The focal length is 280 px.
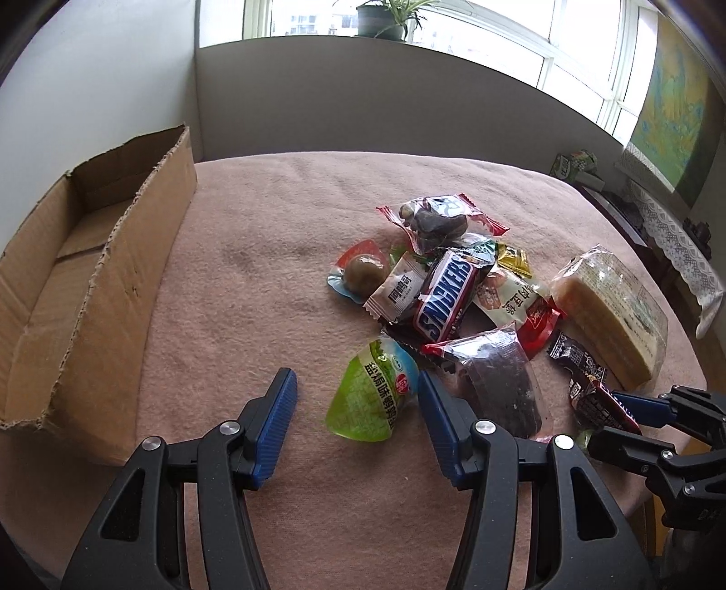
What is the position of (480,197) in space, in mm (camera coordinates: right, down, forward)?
(128, -109, 257)

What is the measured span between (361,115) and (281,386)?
702 millimetres

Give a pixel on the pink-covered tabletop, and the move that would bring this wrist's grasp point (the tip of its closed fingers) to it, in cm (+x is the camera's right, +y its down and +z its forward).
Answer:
(254, 254), offset (-6.7, -6.6, 4.3)

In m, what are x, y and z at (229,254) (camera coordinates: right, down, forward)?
(-0.085, -0.032, 0.171)

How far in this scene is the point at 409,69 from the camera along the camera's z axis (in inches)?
19.75

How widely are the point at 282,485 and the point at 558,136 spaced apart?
1.081 m

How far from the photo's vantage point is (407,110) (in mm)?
588

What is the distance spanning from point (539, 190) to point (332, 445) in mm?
396

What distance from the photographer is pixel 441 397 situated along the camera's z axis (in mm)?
93

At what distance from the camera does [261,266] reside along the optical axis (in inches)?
6.65

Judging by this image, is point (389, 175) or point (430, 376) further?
point (389, 175)

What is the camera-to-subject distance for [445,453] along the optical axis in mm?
75

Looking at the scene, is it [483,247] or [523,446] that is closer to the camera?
[523,446]

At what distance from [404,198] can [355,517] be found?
23.4cm

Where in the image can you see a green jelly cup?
(370, 395)

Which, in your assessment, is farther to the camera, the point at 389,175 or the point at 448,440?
the point at 389,175

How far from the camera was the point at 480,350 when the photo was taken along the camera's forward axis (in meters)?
0.108

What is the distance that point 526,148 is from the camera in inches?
26.44

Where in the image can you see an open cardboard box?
(77, 291)

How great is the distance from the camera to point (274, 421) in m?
0.085
